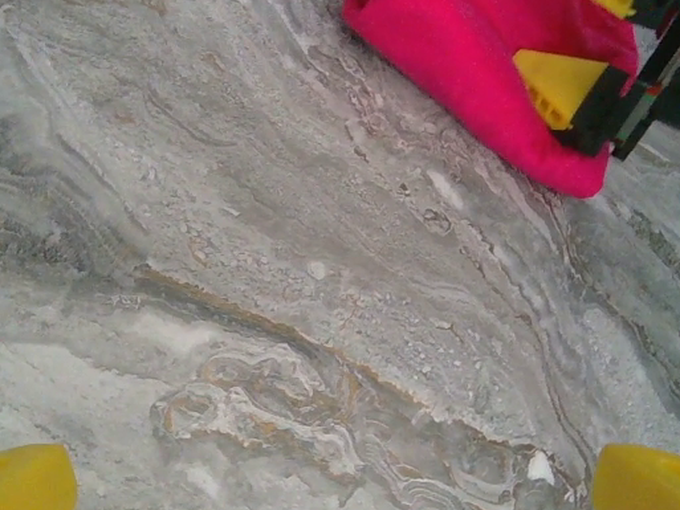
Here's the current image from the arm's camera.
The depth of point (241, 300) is 9.8 inches.
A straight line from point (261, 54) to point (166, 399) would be 7.8 inches long.
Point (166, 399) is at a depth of 8.6 inches.
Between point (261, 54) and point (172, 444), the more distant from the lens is point (261, 54).
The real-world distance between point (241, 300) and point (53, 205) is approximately 3.6 inches.
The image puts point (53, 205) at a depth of 8.7 inches.
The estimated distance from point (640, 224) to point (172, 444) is 15.9 inches.
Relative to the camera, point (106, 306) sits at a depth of 8.6 inches.
